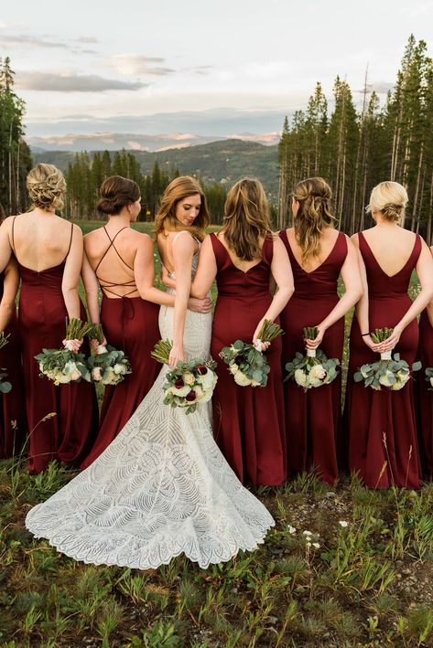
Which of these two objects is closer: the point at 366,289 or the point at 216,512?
the point at 216,512

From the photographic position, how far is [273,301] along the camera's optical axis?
5.66 m

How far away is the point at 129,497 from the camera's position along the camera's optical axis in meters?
5.12

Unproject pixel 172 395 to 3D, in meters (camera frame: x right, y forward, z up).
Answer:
(-0.42, 5.03, -0.68)

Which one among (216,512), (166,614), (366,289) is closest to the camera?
(166,614)

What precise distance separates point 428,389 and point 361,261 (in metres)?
1.73

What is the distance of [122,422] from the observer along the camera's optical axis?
621 cm

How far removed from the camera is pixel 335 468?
20.1 ft

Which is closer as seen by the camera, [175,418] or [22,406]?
[175,418]

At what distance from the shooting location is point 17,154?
196ft

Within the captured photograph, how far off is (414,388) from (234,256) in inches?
111

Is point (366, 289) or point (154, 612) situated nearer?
point (154, 612)

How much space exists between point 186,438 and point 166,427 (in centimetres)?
25

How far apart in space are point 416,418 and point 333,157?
217 feet

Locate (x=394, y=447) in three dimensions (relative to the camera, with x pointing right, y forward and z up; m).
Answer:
(2.05, 6.05, -1.42)

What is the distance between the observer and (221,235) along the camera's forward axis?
557 cm

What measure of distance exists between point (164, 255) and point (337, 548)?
11.4ft

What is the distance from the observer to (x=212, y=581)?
430 centimetres

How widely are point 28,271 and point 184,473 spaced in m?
2.89

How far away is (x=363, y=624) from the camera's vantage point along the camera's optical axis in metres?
3.94

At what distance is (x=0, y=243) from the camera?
5.87 metres

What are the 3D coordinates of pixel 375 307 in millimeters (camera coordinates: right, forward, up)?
(1817, 5996, 188)

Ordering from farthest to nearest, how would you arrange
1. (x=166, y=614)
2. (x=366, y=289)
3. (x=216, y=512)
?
(x=366, y=289) → (x=216, y=512) → (x=166, y=614)
